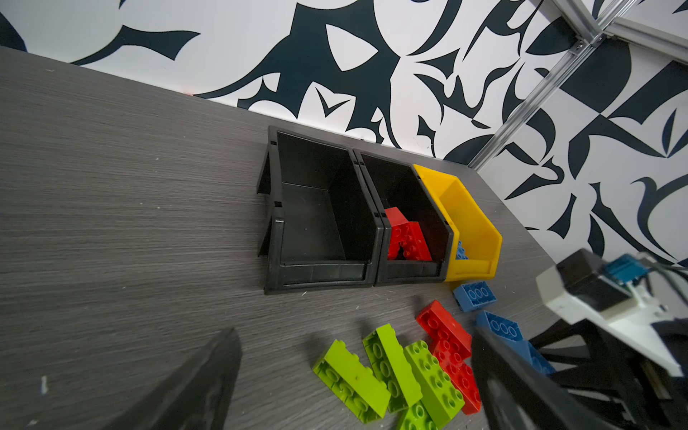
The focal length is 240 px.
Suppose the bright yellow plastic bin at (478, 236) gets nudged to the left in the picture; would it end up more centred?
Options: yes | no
yes

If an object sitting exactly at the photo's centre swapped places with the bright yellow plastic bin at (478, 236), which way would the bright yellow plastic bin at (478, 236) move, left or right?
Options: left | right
left

